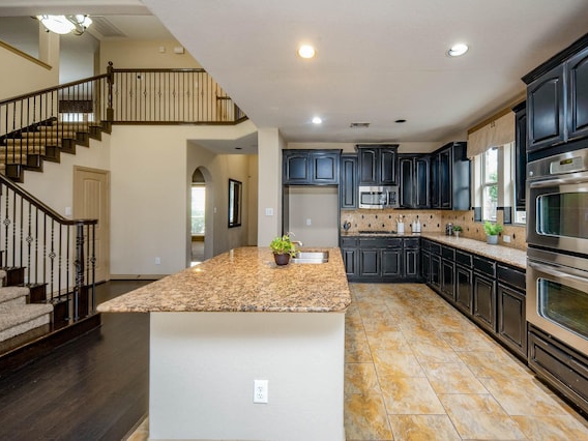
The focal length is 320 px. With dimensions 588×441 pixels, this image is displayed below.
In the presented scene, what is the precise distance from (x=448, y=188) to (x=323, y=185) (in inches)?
79.9

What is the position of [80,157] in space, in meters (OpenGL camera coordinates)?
(-3.48, 1.02, -5.18)

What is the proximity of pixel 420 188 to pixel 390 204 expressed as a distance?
0.60 meters

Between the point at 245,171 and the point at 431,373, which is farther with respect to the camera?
the point at 245,171

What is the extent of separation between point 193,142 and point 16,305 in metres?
3.85

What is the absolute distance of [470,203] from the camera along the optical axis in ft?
15.8

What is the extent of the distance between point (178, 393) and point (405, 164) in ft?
16.8

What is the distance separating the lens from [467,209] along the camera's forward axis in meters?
4.84

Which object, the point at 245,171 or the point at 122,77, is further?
the point at 245,171

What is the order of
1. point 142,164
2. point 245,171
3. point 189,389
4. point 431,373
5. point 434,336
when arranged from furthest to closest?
point 245,171 → point 142,164 → point 434,336 → point 431,373 → point 189,389

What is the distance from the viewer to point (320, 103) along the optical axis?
12.4 ft

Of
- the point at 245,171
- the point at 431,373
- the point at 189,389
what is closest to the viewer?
the point at 189,389

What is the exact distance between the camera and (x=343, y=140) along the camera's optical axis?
19.1 ft

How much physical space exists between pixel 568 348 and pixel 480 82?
246cm

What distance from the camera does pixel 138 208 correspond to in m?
5.85

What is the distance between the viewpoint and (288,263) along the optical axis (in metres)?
2.40

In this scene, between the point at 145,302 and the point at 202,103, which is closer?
the point at 145,302

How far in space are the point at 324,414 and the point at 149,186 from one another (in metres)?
5.28

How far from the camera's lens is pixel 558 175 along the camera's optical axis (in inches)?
84.2

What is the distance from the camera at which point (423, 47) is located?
8.04 ft

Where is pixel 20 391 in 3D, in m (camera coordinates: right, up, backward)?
(-1.95, -1.22, -2.27)

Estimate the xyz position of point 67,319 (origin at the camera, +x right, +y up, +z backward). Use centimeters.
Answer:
(-238, -104, -335)

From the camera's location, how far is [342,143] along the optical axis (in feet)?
19.8
